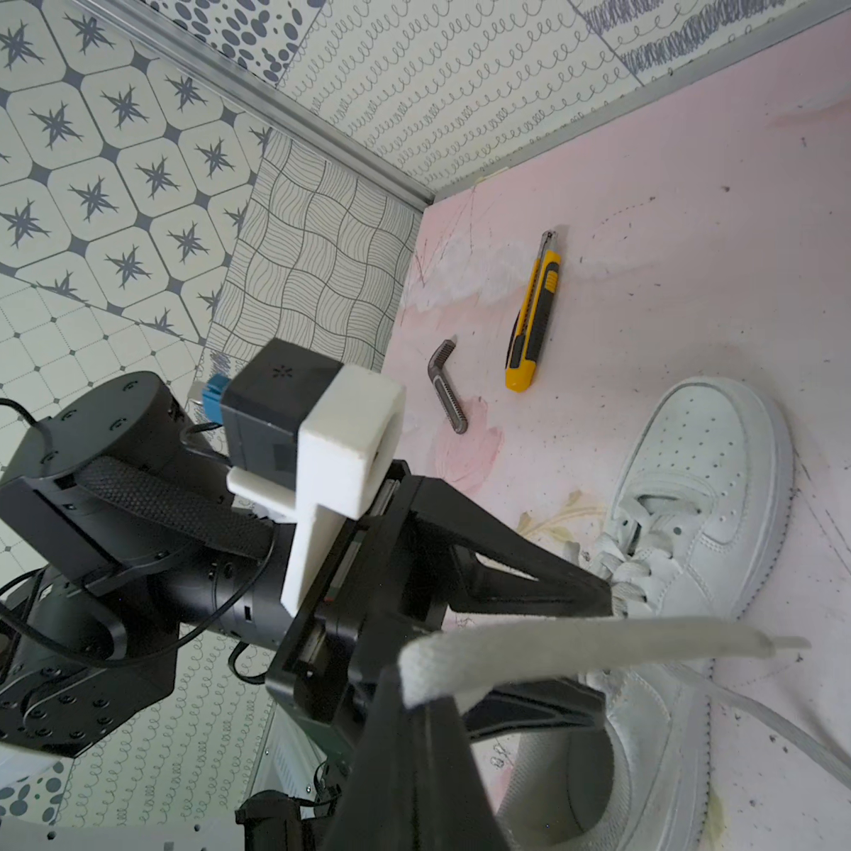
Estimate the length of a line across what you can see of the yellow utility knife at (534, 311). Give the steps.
Actual size ≈ 15.6 cm
Edge pixels: (514, 391), (555, 233)
Apparent size = √((555 − 514)² + (391 − 233)²) = 163 px
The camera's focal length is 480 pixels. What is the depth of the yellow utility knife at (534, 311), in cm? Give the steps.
Depth = focal length × actual size / apparent size = 480 × 15.6 / 163 = 45.9 cm
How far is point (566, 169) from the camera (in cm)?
51.0
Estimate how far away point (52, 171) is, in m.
0.564
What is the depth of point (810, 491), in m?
0.272
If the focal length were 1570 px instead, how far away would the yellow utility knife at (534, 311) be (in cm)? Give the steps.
Depth = focal length × actual size / apparent size = 1570 × 15.6 / 163 = 150.3 cm
